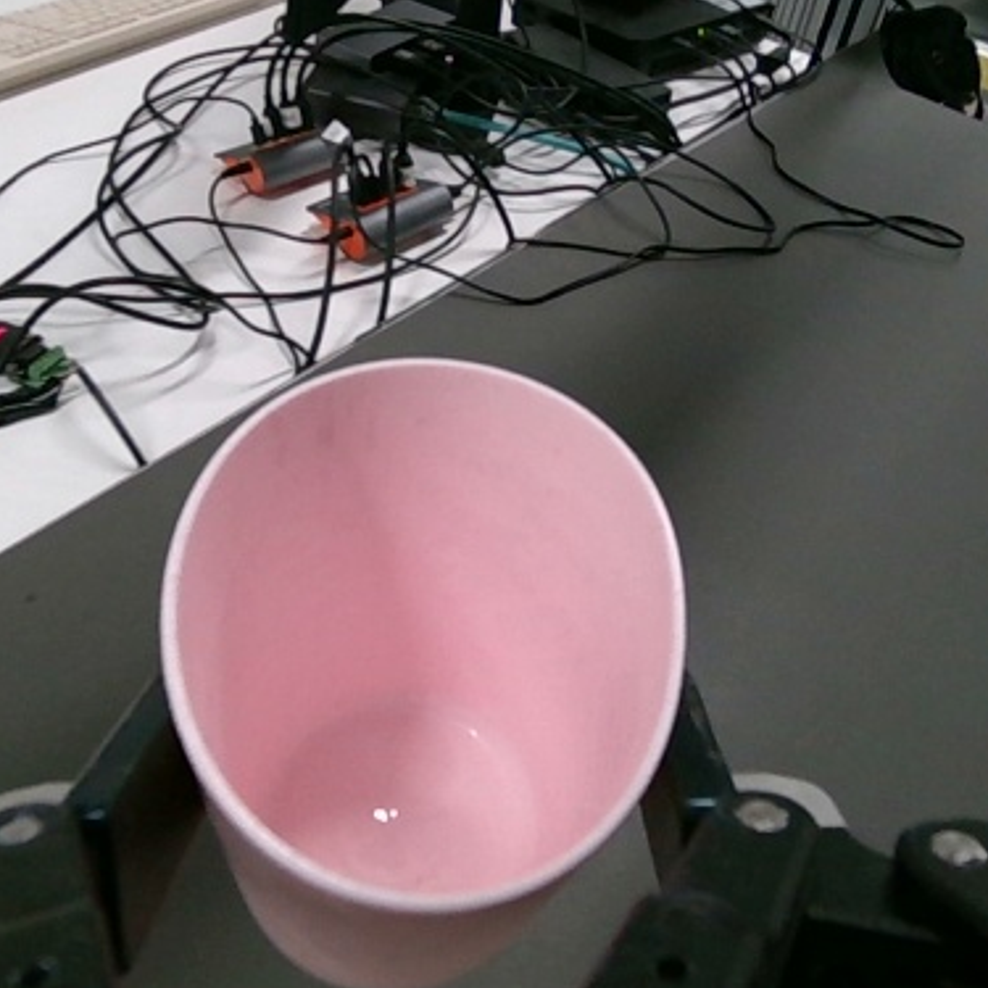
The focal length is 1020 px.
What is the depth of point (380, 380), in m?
0.15
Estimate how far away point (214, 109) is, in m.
0.90
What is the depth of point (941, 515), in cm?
61.3
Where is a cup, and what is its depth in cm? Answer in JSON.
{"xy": [422, 586], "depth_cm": 17.9}
